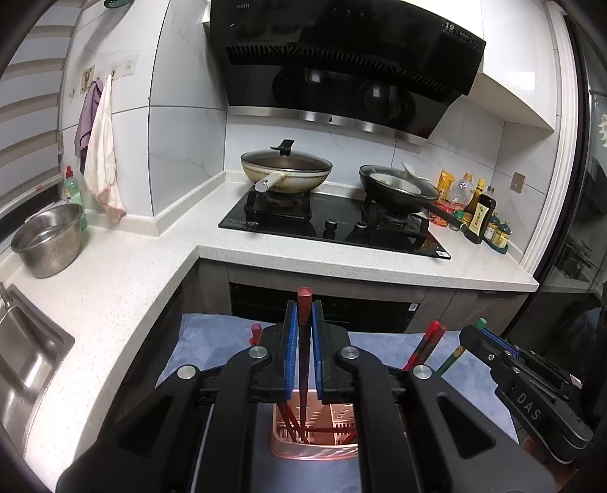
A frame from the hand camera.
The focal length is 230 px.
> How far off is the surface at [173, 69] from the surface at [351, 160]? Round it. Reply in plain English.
Approximately 82 centimetres.
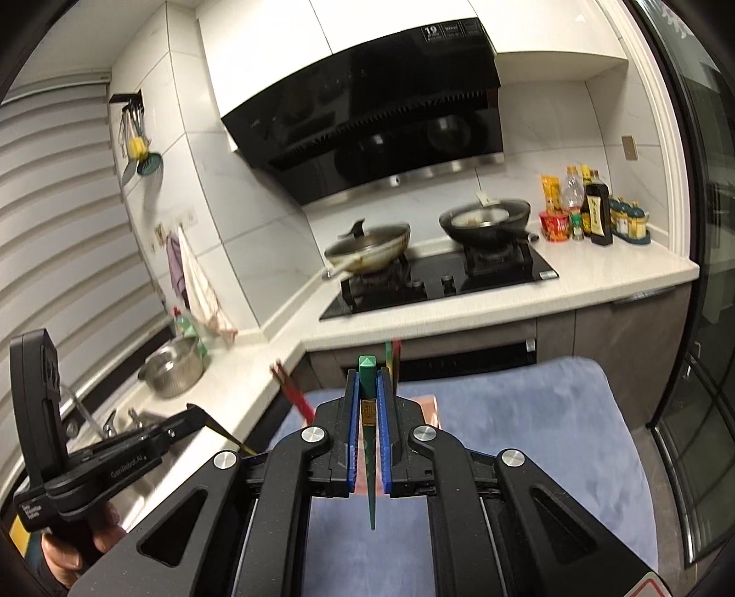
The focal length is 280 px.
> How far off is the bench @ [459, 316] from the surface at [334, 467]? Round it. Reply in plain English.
Approximately 66 centimetres.
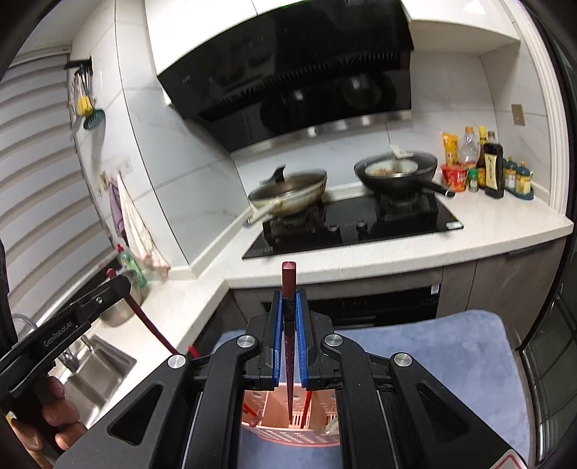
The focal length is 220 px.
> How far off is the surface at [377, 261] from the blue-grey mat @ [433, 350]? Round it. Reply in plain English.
Approximately 28 centimetres.
